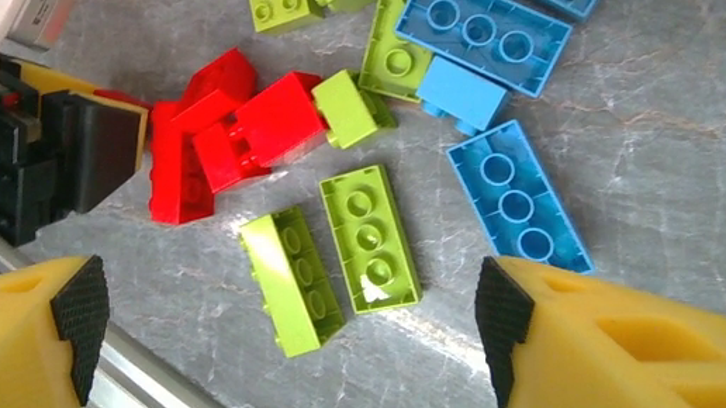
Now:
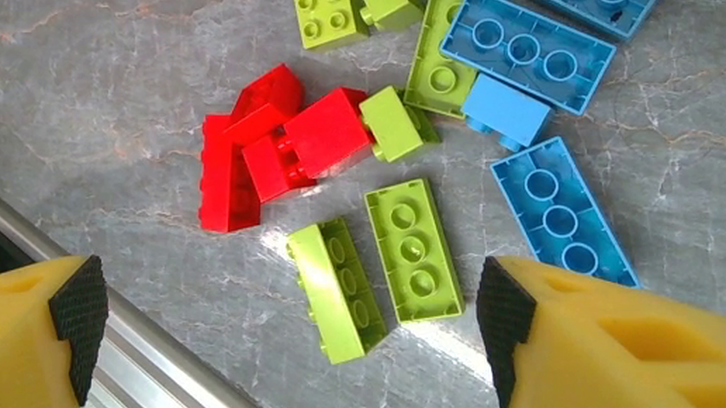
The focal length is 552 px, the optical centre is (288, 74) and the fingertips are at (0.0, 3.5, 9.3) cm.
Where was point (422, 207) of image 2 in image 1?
[378, 194]
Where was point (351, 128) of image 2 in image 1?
[304, 114]
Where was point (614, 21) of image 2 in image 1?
[570, 1]
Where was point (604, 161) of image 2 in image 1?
[560, 143]
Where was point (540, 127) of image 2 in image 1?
[497, 110]
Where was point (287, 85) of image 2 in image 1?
[239, 70]
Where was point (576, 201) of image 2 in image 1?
[531, 185]
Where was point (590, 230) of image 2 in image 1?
[546, 214]
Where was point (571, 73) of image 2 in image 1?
[528, 54]
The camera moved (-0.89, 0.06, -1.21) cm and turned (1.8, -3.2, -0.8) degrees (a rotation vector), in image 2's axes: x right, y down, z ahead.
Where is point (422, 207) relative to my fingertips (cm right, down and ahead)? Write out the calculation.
Match in image 1: (378, 194)
Lens distortion: small
Corrected for the turn = (378, 194) rotated by (-1.8, 3.2, 0.8) degrees = (409, 215)
Shift in x = 409 - 422 = -13 px
Pixels from centre = 409 - 288 = 121 px
Depth = (focal length × move right - pixels from centre × move ahead) / shift = (552 × (-0.89) - 121 × (-1.21)) / (-13) = (-491.28 - (-146.41)) / (-13) = -344.87 / (-13) = 26.5 cm
Right of the camera = (x - centre x) × depth / focal length = (422 - 288) × 26.5 / 552 = 6.4 cm
Down from the camera = (y - centre y) × depth / focal length = (207 - 74) × 26.5 / 552 = 6.4 cm
Offset = (right, down, depth) - fingertips = (6.4, 6.4, 26.5) - (0.0, 3.5, 9.3) = (6.4, 2.9, 17.2) cm
Would closing now pinch that exact spot? no
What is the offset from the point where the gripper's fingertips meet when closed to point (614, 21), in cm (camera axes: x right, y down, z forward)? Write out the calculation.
Match in image 1: (570, 1)
Lens distortion: small
Corrected for the turn = (570, 1) rotated by (-1.8, 3.2, 0.8) degrees = (610, 21)
Shift in x = 610 - 614 = -4 px, too small to triangulate
Depth ≈ 23.6 cm
Right of the camera ≈ 14.1 cm
Down from the camera ≈ -2.3 cm
Offset = (right, down, depth) - fingertips = (14.1, -2.3, 23.6) - (0.0, 3.5, 9.3) = (14.1, -5.8, 14.3) cm
Would closing now pinch that exact spot? no
